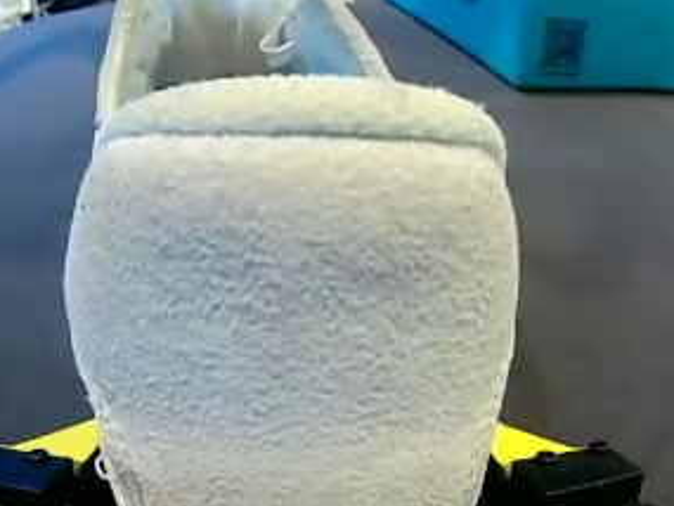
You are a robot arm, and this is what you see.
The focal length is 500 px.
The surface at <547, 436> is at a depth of 14.2 cm.
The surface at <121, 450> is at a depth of 6.7 cm.
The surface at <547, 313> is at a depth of 18.3 cm.
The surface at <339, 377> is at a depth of 6.5 cm.
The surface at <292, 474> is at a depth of 6.6 cm.
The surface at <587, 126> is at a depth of 31.4 cm.
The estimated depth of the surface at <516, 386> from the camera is 15.8 cm.
